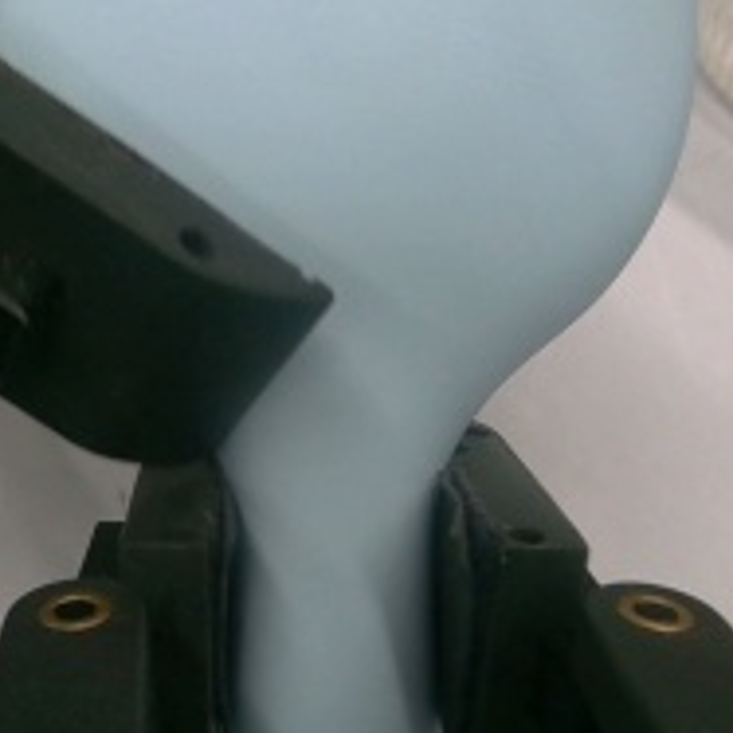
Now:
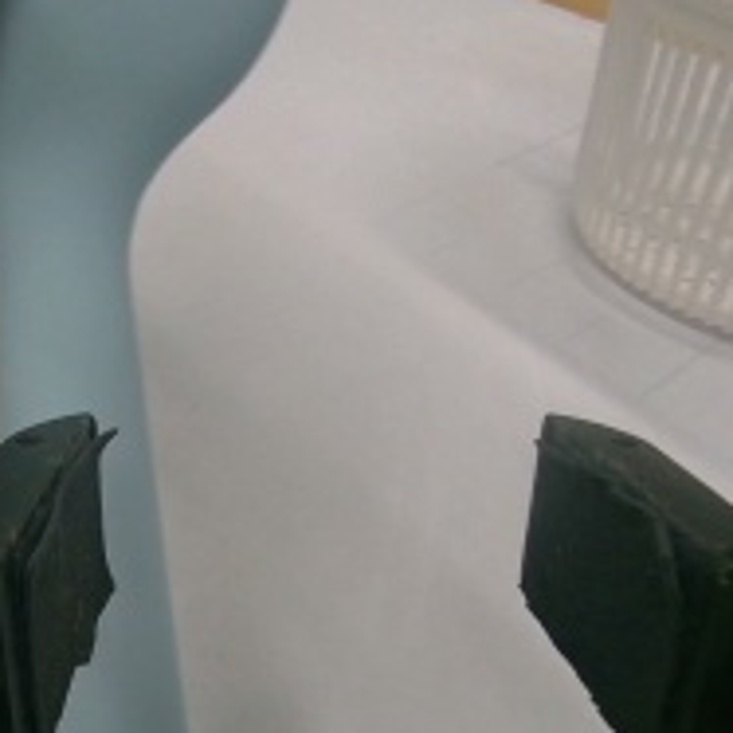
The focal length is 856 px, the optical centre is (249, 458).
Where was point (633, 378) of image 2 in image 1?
out of view
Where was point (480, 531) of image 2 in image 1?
[589, 380]
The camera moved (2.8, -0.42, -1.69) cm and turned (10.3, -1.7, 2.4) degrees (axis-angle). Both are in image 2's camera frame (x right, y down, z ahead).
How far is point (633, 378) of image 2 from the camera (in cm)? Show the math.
In image 1: out of view, so can't triangulate
Estimated depth: about 25.4 cm
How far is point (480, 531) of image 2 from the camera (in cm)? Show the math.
In image 1: (589, 380)
Lens distortion: small
Without the rotation = (589, 380) rotated by (-10.3, 1.7, -2.4) degrees = (618, 519)
Disparity in x = 618 - 480 = 138 px
Pixels from centre = 618 - 249 = 369 px
Depth = (focal length * move right - pixels from centre * move ahead) / disparity = (856 * 2.8 - 369 * (-1.69)) / 138 = (2396.8 - (-623.61)) / 138 = 3020.41 / 138 = 21.9 cm
